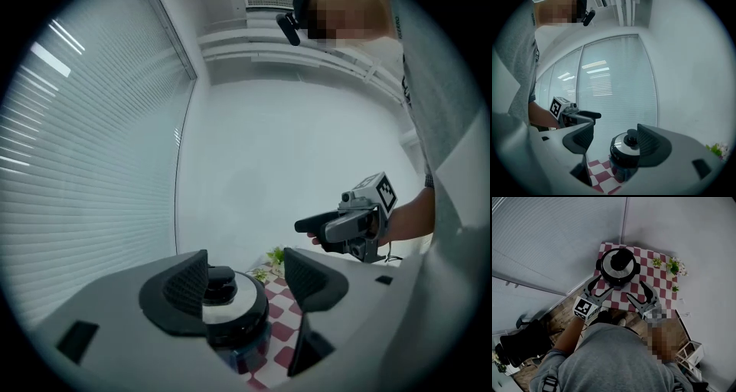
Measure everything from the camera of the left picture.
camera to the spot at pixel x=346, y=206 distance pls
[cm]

18.8 cm

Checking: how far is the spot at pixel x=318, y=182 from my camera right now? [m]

0.837 m

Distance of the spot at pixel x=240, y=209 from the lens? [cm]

86.1 cm

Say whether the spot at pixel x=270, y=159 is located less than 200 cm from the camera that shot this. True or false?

true

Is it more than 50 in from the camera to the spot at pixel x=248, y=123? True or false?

false

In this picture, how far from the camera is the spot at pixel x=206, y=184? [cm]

90.2 cm

